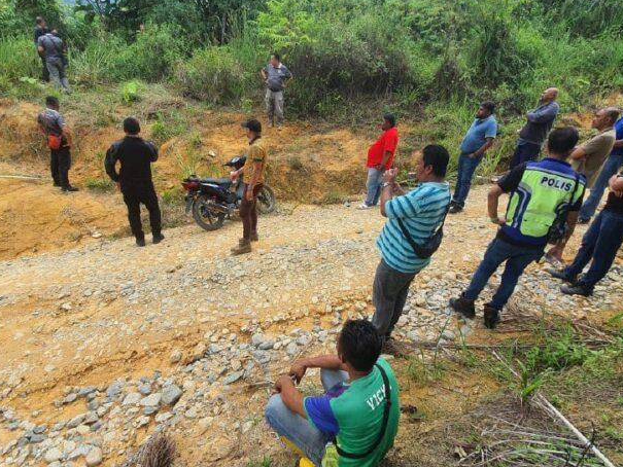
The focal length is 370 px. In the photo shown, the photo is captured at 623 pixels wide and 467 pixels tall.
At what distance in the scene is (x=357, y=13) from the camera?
32.6 ft

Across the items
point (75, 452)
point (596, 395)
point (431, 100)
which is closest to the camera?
point (596, 395)

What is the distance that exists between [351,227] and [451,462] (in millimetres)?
4052

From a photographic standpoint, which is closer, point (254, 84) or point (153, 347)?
point (153, 347)

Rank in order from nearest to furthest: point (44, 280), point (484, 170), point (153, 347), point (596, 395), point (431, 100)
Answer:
point (596, 395), point (153, 347), point (44, 280), point (484, 170), point (431, 100)

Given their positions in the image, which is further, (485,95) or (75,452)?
(485,95)

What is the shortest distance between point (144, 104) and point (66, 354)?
7.01 meters

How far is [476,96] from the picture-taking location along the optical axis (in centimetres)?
885

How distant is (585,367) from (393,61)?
27.4 feet

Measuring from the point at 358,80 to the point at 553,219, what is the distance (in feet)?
24.2

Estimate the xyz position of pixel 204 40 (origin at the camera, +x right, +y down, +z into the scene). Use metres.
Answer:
(-3.24, -5.82, 10.97)

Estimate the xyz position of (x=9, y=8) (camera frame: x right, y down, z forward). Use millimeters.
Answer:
(-8943, -6667, 10679)

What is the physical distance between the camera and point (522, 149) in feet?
17.9

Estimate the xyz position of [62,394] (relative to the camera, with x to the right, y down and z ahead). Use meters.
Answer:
(-2.10, 1.35, 3.05)

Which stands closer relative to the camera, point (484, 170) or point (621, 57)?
point (484, 170)

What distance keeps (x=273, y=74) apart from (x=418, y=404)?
751 centimetres

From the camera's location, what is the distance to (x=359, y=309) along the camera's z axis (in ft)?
12.3

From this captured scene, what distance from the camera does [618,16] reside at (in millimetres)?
10514

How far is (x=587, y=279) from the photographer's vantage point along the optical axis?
3.65 metres

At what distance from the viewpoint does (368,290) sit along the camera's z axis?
398cm

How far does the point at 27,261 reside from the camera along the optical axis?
5660mm

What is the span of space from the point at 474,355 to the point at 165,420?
2.46m

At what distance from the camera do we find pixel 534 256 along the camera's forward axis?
9.92 feet
